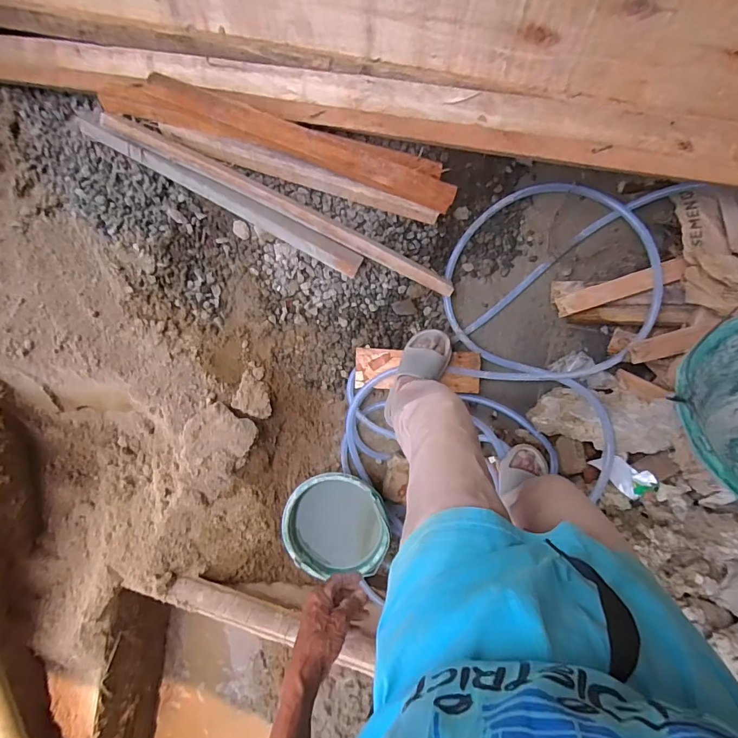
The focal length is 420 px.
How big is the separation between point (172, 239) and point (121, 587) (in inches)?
34.05

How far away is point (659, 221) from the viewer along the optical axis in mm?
1040

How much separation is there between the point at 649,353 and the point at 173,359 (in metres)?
1.123

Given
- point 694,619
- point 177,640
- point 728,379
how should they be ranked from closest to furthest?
point 728,379 < point 694,619 < point 177,640

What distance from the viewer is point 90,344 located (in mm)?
1000

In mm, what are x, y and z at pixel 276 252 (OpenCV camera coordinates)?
(-243, -304, 1104)

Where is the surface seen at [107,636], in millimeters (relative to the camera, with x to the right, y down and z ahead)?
(-658, 674, 1061)

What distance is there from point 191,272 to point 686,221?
3.885 feet

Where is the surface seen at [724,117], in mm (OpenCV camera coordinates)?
(705, -499, 837)

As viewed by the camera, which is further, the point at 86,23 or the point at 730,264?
the point at 86,23

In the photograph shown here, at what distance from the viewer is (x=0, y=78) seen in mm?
1116

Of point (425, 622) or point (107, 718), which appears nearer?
point (425, 622)

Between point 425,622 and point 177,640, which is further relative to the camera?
point 177,640

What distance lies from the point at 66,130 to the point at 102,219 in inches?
10.57

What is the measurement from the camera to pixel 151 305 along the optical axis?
1056 mm

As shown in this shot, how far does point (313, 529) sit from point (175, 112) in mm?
1063

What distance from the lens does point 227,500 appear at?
111.2 cm

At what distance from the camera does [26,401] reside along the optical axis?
102.3cm

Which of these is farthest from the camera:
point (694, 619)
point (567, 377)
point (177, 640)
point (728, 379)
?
point (177, 640)

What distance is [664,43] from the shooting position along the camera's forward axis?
768 mm

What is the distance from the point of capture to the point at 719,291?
2.882 ft

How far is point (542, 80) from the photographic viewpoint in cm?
88.4

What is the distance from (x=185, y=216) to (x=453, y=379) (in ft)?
2.685
